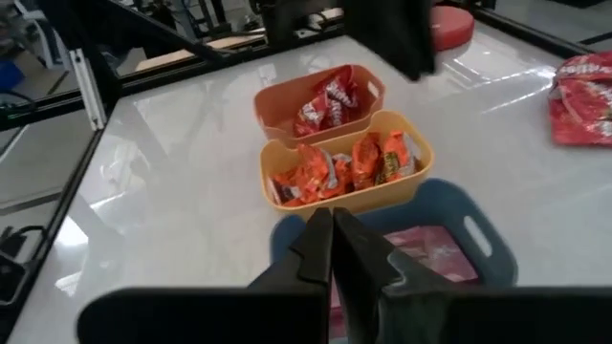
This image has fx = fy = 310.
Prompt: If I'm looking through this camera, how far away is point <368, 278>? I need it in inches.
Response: Maybe 2.7 in.

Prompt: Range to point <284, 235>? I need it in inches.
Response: Its depth is about 9.9 in.

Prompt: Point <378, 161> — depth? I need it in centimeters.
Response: I'd estimate 31.5 cm.

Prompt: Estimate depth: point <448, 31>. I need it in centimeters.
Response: 52.1 cm from the camera.

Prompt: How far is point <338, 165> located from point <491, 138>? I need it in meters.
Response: Just about 0.192 m.

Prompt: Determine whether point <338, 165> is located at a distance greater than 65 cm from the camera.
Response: No

